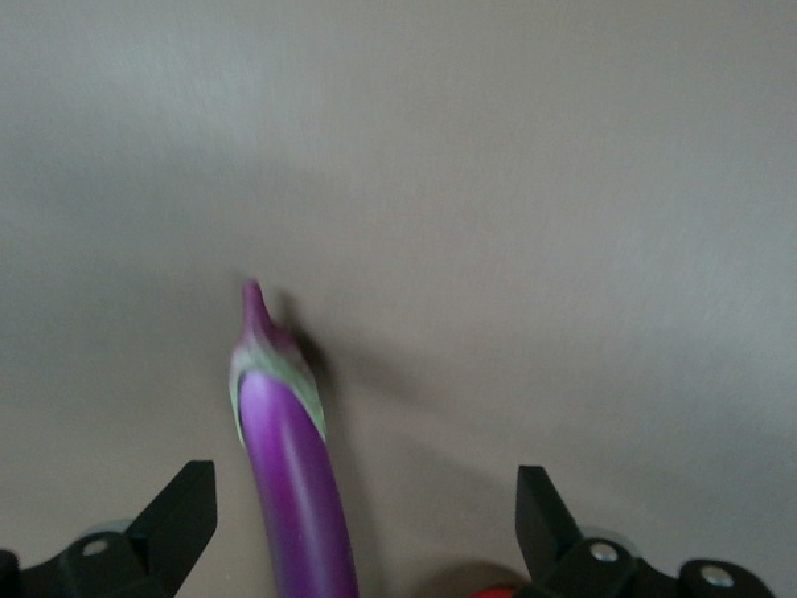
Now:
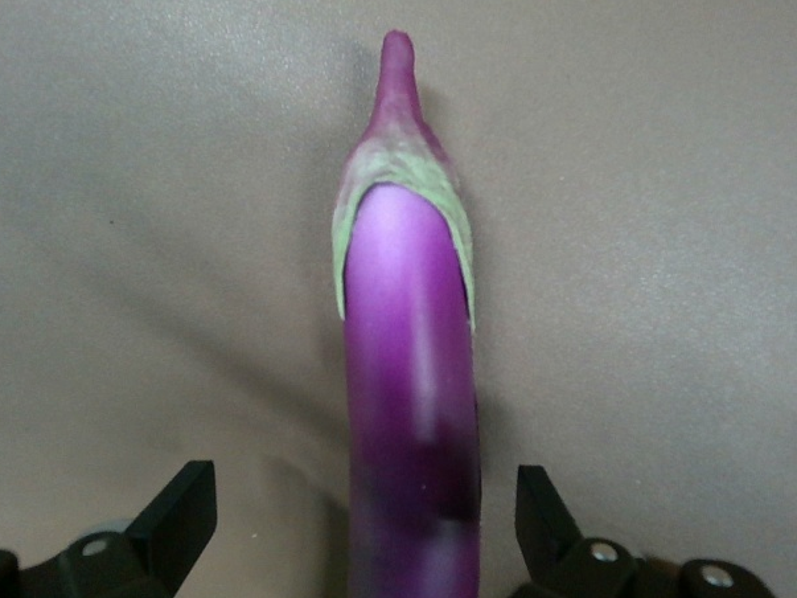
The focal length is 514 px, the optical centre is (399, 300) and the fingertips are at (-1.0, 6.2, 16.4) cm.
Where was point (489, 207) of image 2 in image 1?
[332, 354]
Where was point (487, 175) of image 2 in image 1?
[327, 335]
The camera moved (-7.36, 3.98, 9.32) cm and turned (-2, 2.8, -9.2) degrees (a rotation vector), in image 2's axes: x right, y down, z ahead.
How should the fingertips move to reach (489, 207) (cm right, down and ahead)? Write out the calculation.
Match in image 1: (332, 354)
Lens distortion: small
Corrected for the turn = (332, 354) rotated by (2, -2.8, 9.2) degrees = (300, 323)
Shift in x = 300 - 489 = -189 px
Pixels from centre = 300 - 399 = -99 px
Depth = (focal length * move right - pixels from centre * move ahead) / shift = (514 * (-7.36) - (-99) * 9.32) / (-189) = (-3783.04 - (-922.68)) / (-189) = -2860.36 / (-189) = 15.1 cm
Right of the camera = (x - centre x) * depth / focal length = (489 - 399) * 15.1 / 514 = 2.6 cm
Down from the camera = (y - centre y) * depth / focal length = (207 - 300) * 15.1 / 514 = -2.7 cm
From the fingertips = (right, down, depth) - fingertips = (2.6, -2.7, 15.1) - (-1.0, 6.2, 16.4) = (3.6, -8.9, -1.3) cm
Would the fingertips close on that exact spot? no
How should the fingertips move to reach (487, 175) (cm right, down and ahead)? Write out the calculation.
Match in image 1: (327, 335)
Lens distortion: small
Corrected for the turn = (327, 335) rotated by (2, -2.8, 9.2) degrees = (298, 303)
Shift in x = 298 - 487 = -189 px
Pixels from centre = 298 - 399 = -101 px
Depth = (focal length * move right - pixels from centre * move ahead) / shift = (514 * (-7.36) - (-101) * 9.32) / (-189) = (-3783.04 - (-941.32)) / (-189) = -2841.72 / (-189) = 15.0 cm
Right of the camera = (x - centre x) * depth / focal length = (487 - 399) * 15.0 / 514 = 2.6 cm
Down from the camera = (y - centre y) * depth / focal length = (175 - 300) * 15.0 / 514 = -3.6 cm
From the fingertips = (right, down, depth) - fingertips = (2.6, -3.6, 15.0) - (-1.0, 6.2, 16.4) = (3.6, -9.8, -1.4) cm
Would the fingertips close on that exact spot? no
